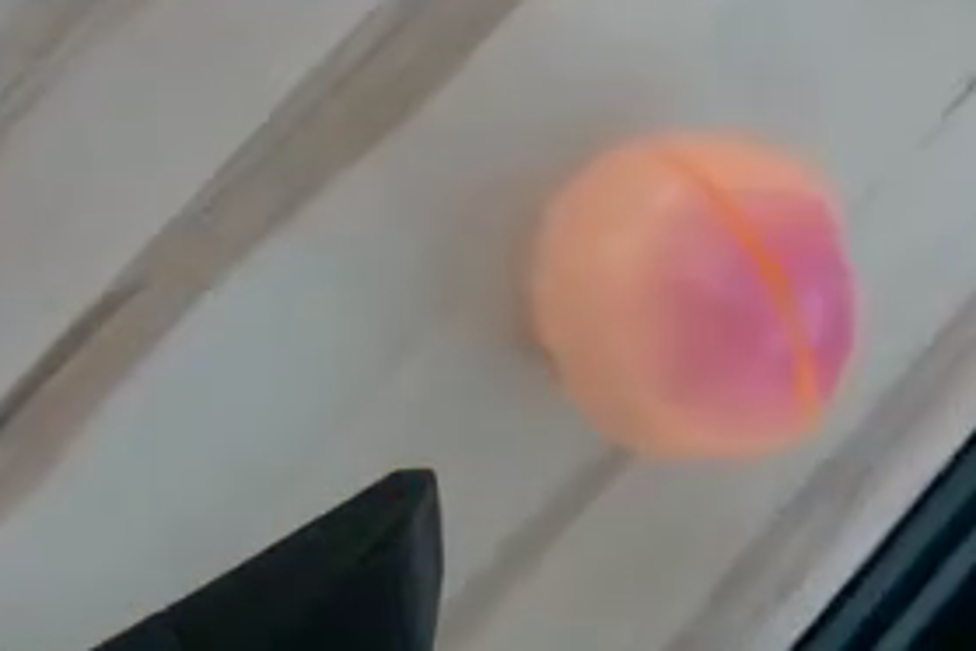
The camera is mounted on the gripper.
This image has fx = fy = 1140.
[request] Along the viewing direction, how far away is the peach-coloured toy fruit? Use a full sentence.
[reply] The peach-coloured toy fruit is at a depth of 17.2 centimeters.
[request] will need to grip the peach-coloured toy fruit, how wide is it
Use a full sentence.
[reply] The peach-coloured toy fruit is roughly 5.4 centimeters across.
